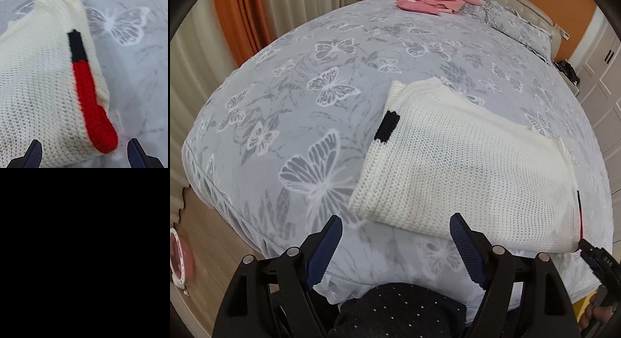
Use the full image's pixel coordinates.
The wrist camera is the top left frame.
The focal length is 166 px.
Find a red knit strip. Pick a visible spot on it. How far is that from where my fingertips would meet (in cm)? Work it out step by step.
Where the fingertips would meet: at (86, 147), depth ≈ 12.9 cm
Red knit strip: at (94, 106), depth ≈ 13.4 cm
Ahead = object depth - fingertip depth = 13.4 - 12.9 = 0.5 cm
Right of the fingertips ≈ 0.7 cm
Down from the fingertips ≈ -3.2 cm
Distance = √(ahead² + right² + down²) = √(0.5² + 0.7² + (-3.2)²) = 3.3 cm
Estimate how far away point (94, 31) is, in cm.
22.6
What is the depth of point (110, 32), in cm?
21.7
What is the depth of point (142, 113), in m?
0.167
